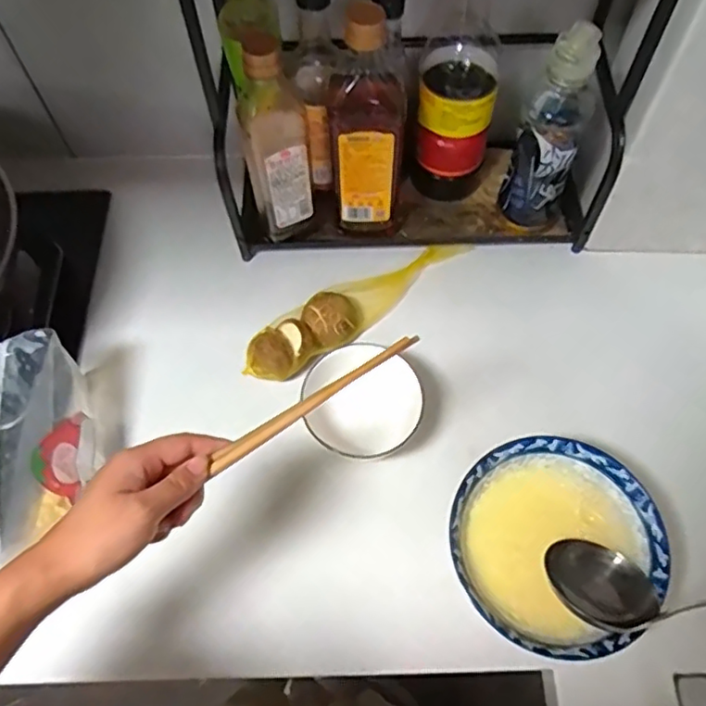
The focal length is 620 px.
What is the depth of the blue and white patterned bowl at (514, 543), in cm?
55.6
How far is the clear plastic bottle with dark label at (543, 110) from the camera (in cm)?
63.3
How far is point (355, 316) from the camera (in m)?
0.660
